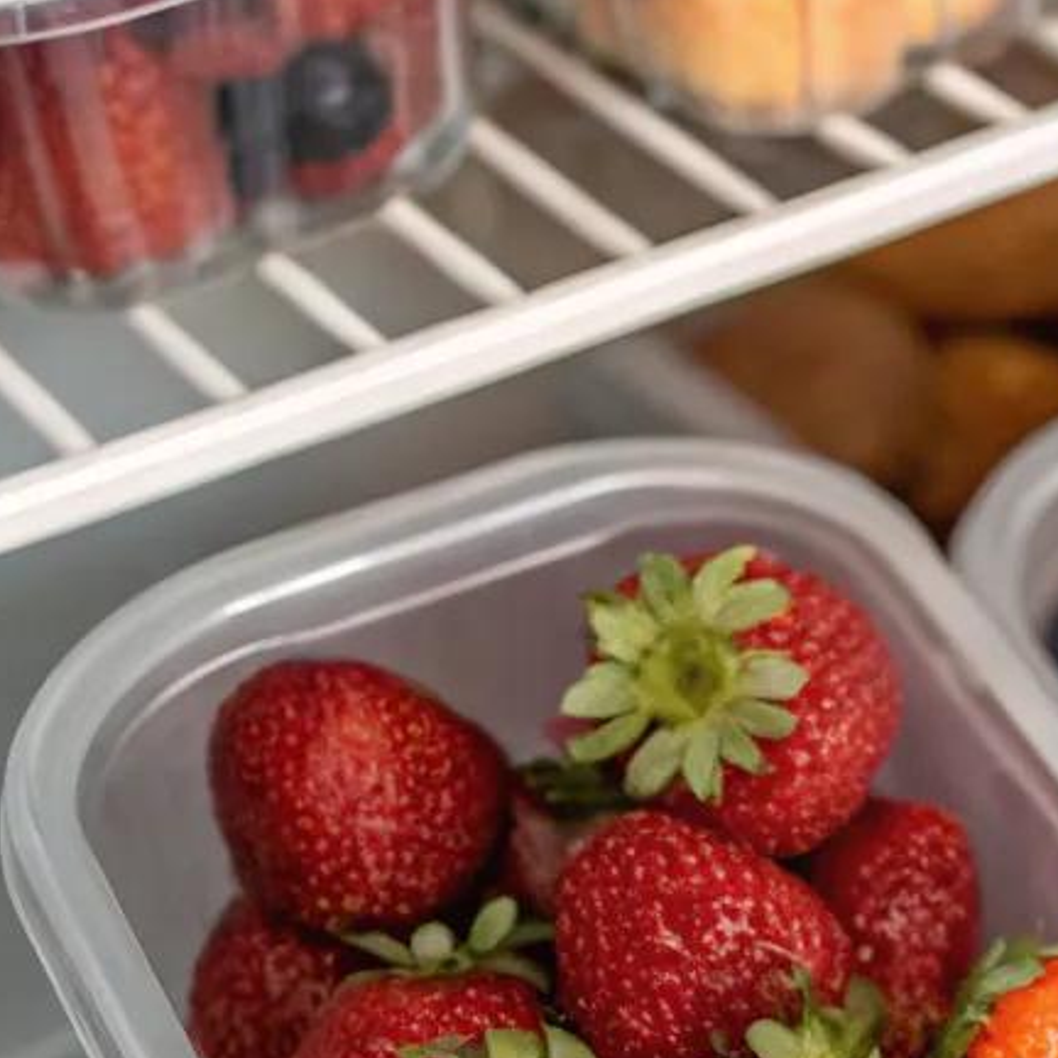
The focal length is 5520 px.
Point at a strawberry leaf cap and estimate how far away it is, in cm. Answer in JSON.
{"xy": [684, 677], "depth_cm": 53.4}
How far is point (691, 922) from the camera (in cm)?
51.5
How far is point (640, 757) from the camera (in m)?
0.530
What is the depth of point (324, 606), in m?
0.577
